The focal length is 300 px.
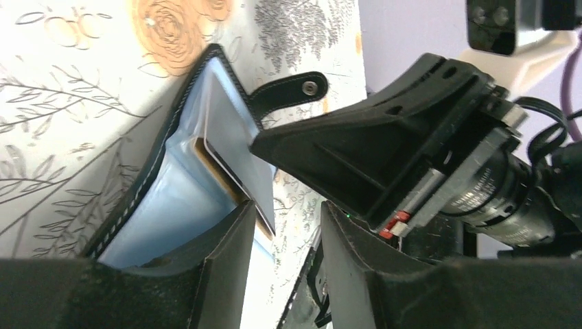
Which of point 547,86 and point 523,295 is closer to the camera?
point 523,295

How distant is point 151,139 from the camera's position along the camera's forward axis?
12.8cm

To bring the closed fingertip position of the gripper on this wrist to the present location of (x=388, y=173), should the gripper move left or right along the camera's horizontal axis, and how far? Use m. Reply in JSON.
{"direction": "right", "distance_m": 0.057}

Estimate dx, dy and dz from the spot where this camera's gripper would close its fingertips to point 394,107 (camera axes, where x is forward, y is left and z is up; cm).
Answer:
(0.9, -5.7, 5.1)

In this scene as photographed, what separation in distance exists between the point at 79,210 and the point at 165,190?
0.029 metres

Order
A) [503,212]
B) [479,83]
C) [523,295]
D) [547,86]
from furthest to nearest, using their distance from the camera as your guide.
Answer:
[547,86] → [503,212] → [479,83] → [523,295]

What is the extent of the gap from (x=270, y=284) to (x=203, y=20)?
191 mm

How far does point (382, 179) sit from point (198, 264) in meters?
0.128

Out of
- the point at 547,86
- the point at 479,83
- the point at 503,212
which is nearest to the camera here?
the point at 479,83

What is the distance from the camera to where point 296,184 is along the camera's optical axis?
0.879 feet

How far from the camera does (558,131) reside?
0.646ft

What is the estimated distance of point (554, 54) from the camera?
14.6 cm

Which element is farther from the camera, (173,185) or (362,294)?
(173,185)

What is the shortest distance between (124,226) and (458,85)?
0.521ft

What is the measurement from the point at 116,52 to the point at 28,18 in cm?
2.7

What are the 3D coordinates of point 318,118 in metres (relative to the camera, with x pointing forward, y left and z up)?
(0.170, -0.015, 0.028)

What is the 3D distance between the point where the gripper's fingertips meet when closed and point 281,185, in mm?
93

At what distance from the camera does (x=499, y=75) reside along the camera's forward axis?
0.518 feet

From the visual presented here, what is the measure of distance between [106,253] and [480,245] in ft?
1.092

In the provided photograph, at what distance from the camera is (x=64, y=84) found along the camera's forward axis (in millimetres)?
97

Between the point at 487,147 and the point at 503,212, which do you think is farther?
the point at 503,212

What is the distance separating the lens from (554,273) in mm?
32

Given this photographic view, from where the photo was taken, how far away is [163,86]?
133mm

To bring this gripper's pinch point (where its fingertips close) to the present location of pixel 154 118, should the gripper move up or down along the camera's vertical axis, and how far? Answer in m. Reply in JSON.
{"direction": "up", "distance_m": 0.041}

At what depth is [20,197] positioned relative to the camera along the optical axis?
88mm

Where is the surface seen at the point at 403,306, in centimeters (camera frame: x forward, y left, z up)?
(4.9, -1.9, -2.3)

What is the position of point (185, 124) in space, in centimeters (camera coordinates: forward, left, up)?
(12.7, 4.6, 1.9)
